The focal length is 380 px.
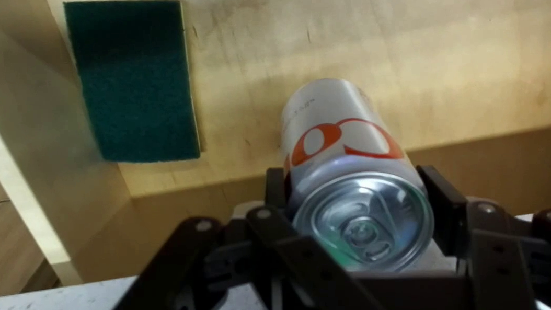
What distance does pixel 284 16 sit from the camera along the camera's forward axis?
0.254 metres

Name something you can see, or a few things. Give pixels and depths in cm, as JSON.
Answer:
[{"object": "dark green sponge", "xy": [134, 82], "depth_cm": 26.2}, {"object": "can", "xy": [335, 135], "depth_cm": 15.9}]

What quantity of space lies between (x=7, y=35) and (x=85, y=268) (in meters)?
0.143

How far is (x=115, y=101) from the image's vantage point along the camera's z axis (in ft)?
0.875

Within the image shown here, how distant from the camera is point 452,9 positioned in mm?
251

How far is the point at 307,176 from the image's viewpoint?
14.5 cm

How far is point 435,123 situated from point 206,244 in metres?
0.232

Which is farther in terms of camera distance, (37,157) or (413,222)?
(37,157)

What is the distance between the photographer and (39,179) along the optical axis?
218mm

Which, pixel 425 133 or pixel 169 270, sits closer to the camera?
pixel 169 270

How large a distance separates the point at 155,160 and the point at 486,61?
248 millimetres

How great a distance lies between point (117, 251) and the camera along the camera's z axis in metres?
0.276

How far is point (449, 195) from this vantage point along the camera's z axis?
138 millimetres

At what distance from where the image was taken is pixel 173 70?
259 millimetres

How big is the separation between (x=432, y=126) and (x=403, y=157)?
0.154 m

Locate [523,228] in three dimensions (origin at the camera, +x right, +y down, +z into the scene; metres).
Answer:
(0.080, 0.024, 0.122)

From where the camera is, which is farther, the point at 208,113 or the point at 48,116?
the point at 208,113

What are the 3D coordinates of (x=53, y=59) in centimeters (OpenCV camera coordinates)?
(-14.2, -6.1, 24.6)
